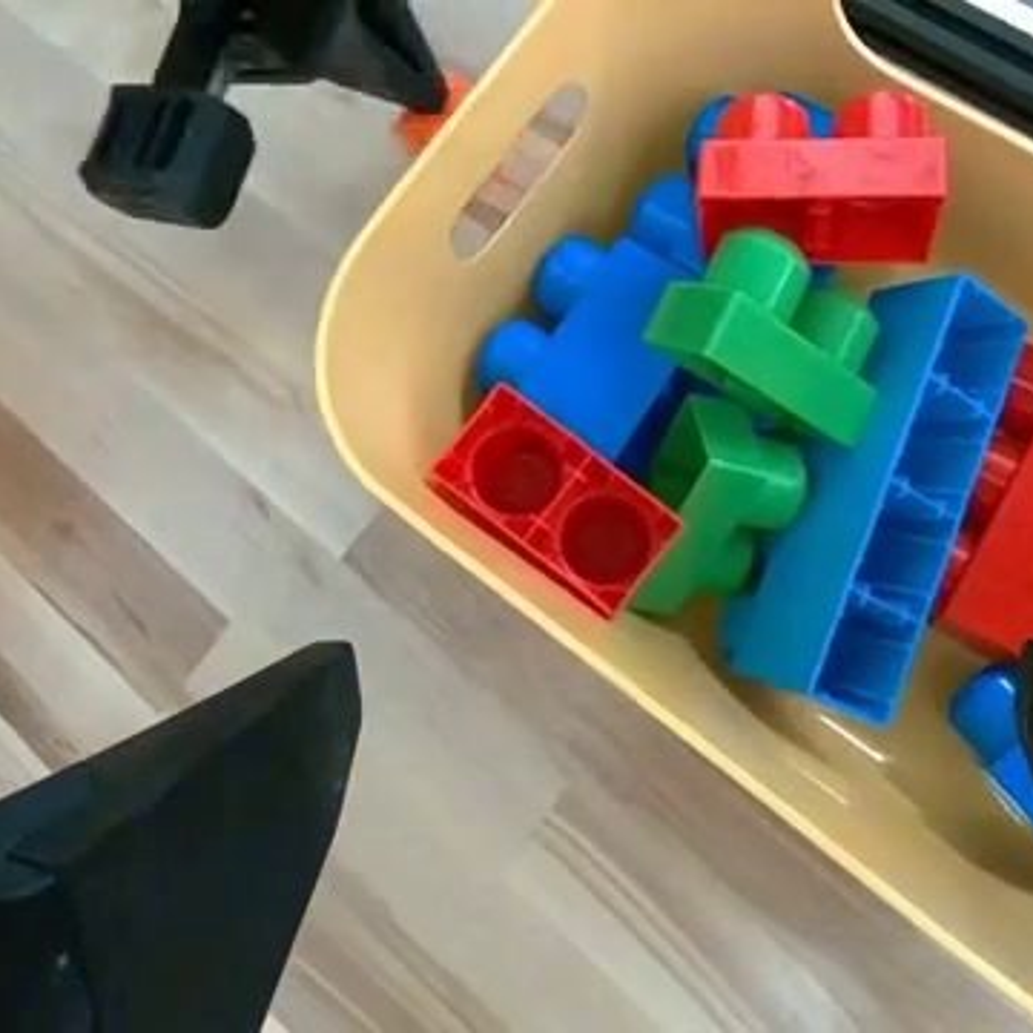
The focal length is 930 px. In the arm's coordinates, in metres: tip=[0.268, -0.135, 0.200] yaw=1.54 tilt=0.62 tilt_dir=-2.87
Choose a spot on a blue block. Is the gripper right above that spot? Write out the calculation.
Blue block: pixel (824, 632)
Where the gripper would land: (766, 711)
Error right in the picture ≈ 0.017 m
Error up in the picture ≈ 0.021 m
Picture right, in the arm's axes = (cos(yaw), sin(yaw)) = (cos(1.54), sin(1.54)) = (0.031, 1.000)
Picture up, in the arm's axes = (-sin(yaw), cos(yaw)) = (-1.000, 0.031)
Move = error right × picture right + error up × picture up = 0.017 × (0.031, 1.000) + 0.021 × (-1.000, 0.031) = (-0.020, 0.018) m
Target = tip + move = (0.268, -0.135) + (-0.020, 0.018) = (0.248, -0.117) m
Distance to move = √((-0.020)² + 0.018²) = 0.027 m
Lined up (within 0.02 m)? 0.027 ≥ 0.02, so no
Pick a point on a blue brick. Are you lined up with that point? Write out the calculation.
Blue brick: pixel (586, 371)
Where the gripper would land: (766, 711)
Error right in the picture ≈ -0.046 m
Error up in the picture ≈ 0.097 m
Picture right, in the arm's axes = (cos(yaw), sin(yaw)) = (cos(1.54), sin(1.54)) = (0.031, 1.000)
Picture up, in the arm's axes = (-sin(yaw), cos(yaw)) = (-1.000, 0.031)
Move = error right × picture right + error up × picture up = -0.046 × (0.031, 1.000) + 0.097 × (-1.000, 0.031) = (-0.098, -0.043) m
Target = tip + move = (0.268, -0.135) + (-0.098, -0.043) = (0.170, -0.178) m
Distance to move = √((-0.098)² + (-0.043)²) = 0.107 m
Lined up (within 0.02 m)? 0.107 ≥ 0.02, so no
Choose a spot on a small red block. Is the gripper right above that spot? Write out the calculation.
Small red block: pixel (543, 492)
Where the gripper would land: (766, 711)
Error right in the picture ≈ -0.057 m
Error up in the picture ≈ 0.059 m
Picture right, in the arm's axes = (cos(yaw), sin(yaw)) = (cos(1.54), sin(1.54)) = (0.031, 1.000)
Picture up, in the arm's axes = (-sin(yaw), cos(yaw)) = (-1.000, 0.031)
Move = error right × picture right + error up × picture up = -0.057 × (0.031, 1.000) + 0.059 × (-1.000, 0.031) = (-0.061, -0.055) m
Target = tip + move = (0.268, -0.135) + (-0.061, -0.055) = (0.207, -0.190) m
Distance to move = √((-0.061)² + (-0.055)²) = 0.082 m
Lined up (within 0.02 m)? 0.082 ≥ 0.02, so no
